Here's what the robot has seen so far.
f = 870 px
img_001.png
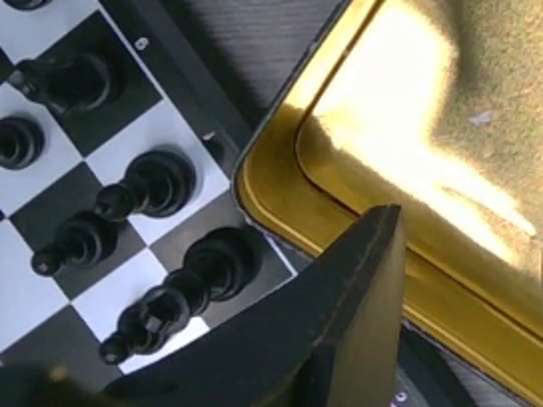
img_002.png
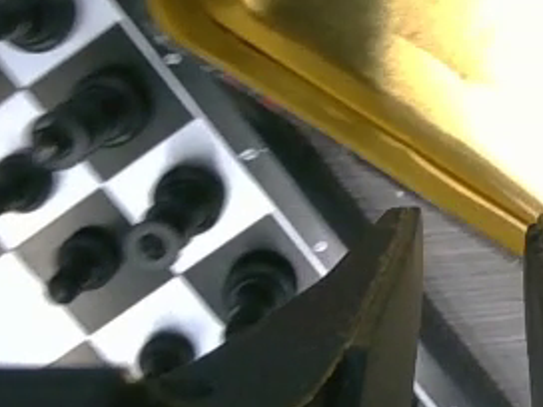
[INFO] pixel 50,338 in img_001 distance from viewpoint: 11.4 inches
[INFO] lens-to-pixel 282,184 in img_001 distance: 9.6 inches
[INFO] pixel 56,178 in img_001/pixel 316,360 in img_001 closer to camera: pixel 316,360 in img_001
